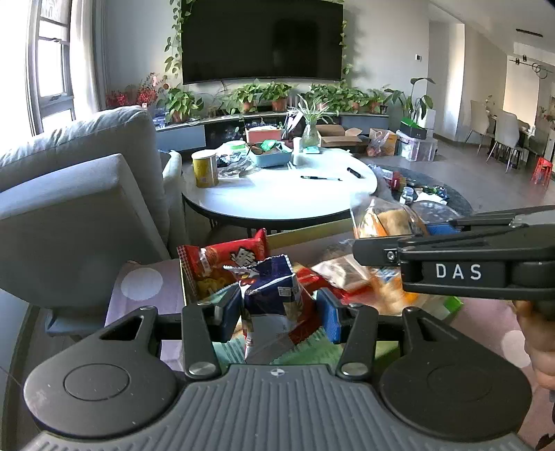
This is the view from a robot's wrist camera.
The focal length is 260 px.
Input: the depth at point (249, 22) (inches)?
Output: About 69.5 inches from the camera.
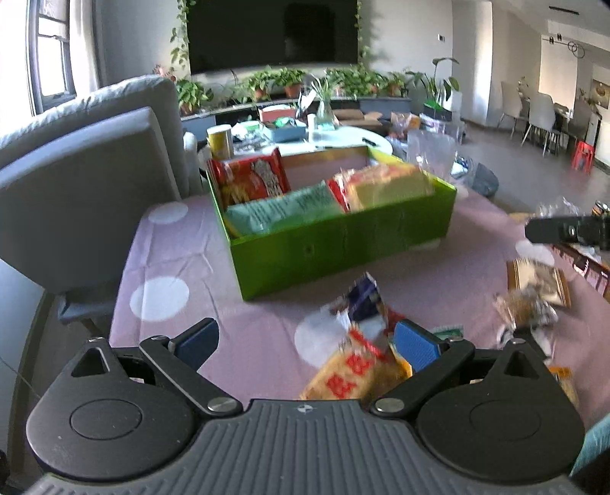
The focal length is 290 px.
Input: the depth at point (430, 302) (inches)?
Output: About 10.2 inches from the camera.
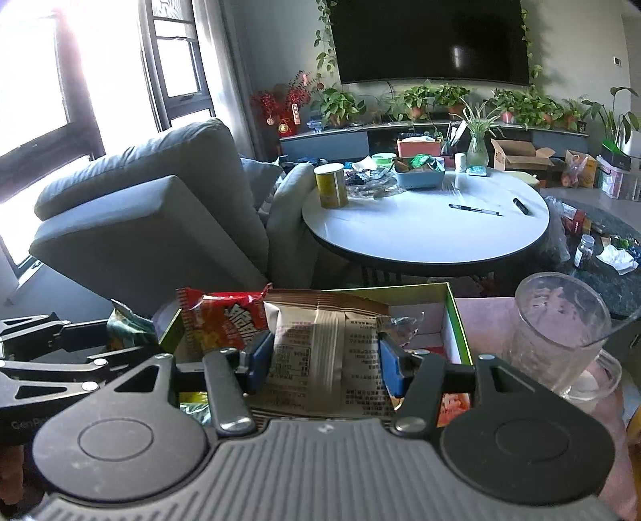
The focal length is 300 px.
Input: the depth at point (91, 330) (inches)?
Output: About 6.2 inches from the camera.
